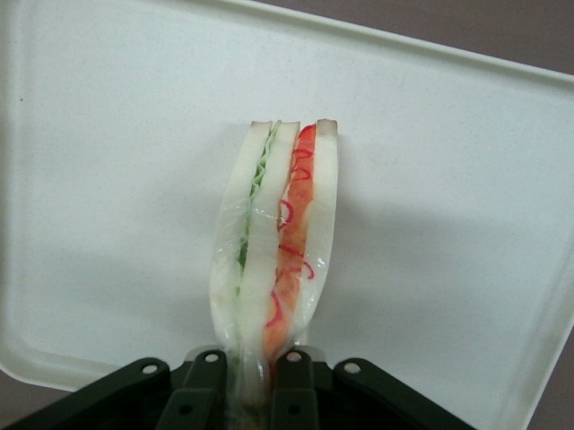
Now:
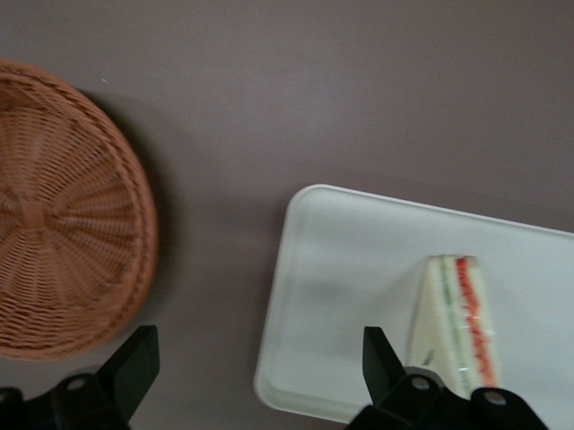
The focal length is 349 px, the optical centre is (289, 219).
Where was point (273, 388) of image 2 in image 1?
[27, 349]
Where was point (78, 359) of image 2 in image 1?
out of view
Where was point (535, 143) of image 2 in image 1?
out of view
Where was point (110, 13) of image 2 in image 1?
out of view
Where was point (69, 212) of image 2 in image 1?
out of view
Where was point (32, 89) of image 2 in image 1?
out of view
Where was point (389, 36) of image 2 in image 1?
out of view
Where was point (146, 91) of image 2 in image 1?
out of view
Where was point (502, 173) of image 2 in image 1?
out of view
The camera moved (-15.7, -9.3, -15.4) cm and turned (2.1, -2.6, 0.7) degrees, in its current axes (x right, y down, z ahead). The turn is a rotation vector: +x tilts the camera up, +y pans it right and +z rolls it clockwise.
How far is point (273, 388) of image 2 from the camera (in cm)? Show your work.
Same point in image 1: (27, 349)
Lens distortion: small
Corrected for the turn = (27, 349) rotated by (-2.1, 2.6, -0.7) degrees = (49, 362)
Disparity in x = 49 − 273 = -224 px
Pixels from centre = 49 − 289 = -240 px
Depth = (focal length × move right − pixels from centre × move ahead) ÷ disparity = (349 × (-15.7) − (-240) × (-15.4)) ÷ (-224) = (-5479.3 − 3696) ÷ (-224) = -9175.3 ÷ (-224) = 41.0 cm
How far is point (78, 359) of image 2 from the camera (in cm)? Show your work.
Same point in image 1: out of view, so can't triangulate
Estimated depth ≈ 41.5 cm
